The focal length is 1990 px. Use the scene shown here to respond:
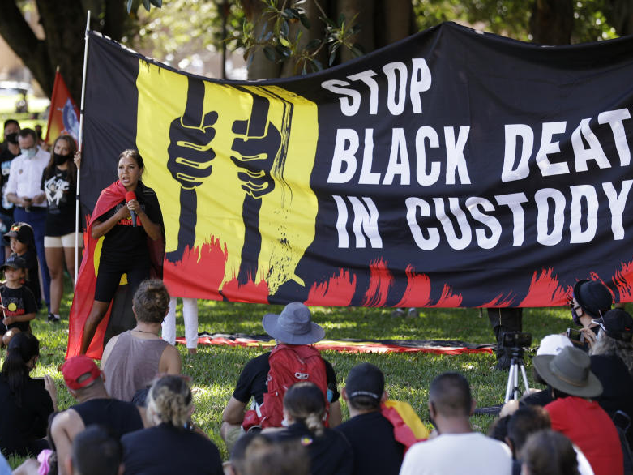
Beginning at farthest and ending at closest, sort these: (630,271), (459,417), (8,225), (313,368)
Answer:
1. (8,225)
2. (630,271)
3. (313,368)
4. (459,417)

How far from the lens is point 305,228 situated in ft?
57.9

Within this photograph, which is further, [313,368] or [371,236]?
[371,236]

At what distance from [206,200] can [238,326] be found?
6209 mm

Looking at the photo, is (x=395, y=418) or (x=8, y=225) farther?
(x=8, y=225)

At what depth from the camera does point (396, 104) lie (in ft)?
56.1

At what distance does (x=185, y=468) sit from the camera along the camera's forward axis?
8.57 metres

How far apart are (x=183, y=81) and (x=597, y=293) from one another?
5550 mm

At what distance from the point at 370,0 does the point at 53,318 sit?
17.1ft

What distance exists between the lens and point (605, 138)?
16.0 m

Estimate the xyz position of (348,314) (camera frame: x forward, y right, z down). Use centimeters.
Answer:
(2669, 42, 102)

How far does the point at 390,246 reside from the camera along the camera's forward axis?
17184 mm

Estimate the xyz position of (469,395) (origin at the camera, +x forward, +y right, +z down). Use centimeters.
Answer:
(902, 69, 72)

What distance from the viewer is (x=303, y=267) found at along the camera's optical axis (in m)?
17.6

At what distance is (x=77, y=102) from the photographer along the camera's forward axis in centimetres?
3477

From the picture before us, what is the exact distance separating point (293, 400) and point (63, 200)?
1383cm

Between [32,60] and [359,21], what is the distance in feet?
45.3

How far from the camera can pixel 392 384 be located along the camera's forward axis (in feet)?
53.6

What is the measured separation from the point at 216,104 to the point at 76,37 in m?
16.8

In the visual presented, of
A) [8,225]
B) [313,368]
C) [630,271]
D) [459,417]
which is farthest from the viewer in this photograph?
[8,225]

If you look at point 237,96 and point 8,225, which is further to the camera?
point 8,225

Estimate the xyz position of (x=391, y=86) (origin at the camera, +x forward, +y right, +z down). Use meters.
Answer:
(17.09, 0.65, -1.30)

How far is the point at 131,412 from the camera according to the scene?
9911 millimetres
